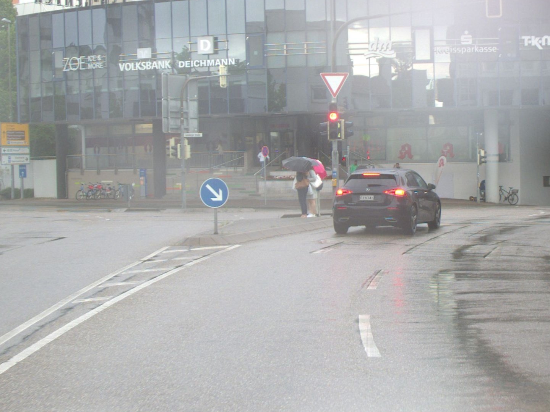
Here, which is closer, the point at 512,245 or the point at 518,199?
the point at 512,245

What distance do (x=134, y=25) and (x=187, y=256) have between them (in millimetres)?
5910

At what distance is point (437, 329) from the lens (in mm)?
12631

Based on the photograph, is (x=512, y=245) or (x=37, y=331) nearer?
(x=37, y=331)

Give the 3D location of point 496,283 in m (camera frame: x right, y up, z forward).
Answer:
(3.03, -1.05, 17.90)

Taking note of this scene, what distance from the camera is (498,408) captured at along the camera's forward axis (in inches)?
337

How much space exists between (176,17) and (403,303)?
12114 mm

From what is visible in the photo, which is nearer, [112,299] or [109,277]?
[112,299]

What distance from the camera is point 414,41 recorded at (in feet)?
240

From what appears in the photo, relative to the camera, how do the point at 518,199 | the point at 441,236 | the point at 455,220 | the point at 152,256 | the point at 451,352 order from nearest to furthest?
the point at 451,352
the point at 152,256
the point at 441,236
the point at 455,220
the point at 518,199

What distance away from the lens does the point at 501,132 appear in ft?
250

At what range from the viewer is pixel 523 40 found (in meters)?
72.9

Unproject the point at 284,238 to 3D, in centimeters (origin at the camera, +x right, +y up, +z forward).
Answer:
(19, -66, 2682)

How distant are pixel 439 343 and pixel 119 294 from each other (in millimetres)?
5158

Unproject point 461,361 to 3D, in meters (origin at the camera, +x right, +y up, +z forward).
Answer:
(1.52, -1.26, 10.69)

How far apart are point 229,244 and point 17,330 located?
506 inches

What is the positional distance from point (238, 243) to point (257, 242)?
2.89 ft

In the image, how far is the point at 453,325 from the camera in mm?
13056

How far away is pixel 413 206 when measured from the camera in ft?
92.3

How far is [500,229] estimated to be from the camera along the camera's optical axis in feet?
98.8

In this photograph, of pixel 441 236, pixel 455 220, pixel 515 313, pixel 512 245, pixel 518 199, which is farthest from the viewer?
pixel 518 199

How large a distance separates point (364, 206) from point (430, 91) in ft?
151

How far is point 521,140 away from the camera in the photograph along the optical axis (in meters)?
78.3
